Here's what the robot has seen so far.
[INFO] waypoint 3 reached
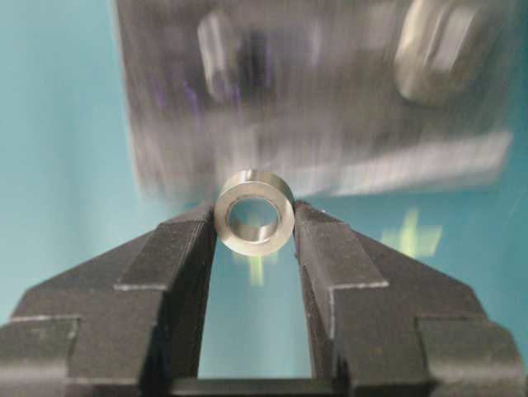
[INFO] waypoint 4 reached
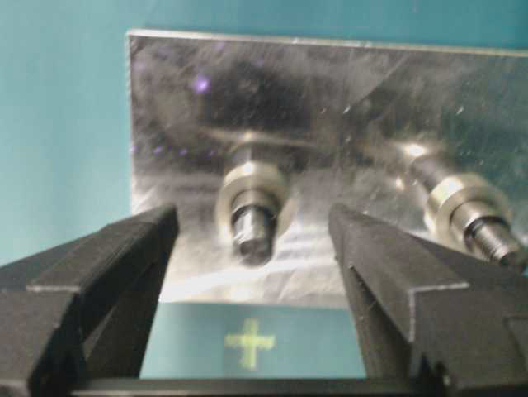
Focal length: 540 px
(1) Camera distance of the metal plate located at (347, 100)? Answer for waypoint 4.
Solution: 7.1 inches.
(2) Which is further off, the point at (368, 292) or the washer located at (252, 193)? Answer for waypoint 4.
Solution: That's the washer located at (252, 193).
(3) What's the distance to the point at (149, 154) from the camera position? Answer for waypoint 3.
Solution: Somewhere near 8.4 inches.
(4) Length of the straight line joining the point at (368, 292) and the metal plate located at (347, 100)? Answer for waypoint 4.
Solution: Straight line: 3.0 inches.
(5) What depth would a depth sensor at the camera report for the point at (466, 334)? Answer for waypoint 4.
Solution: The camera is 3.1 inches from the point at (466, 334).
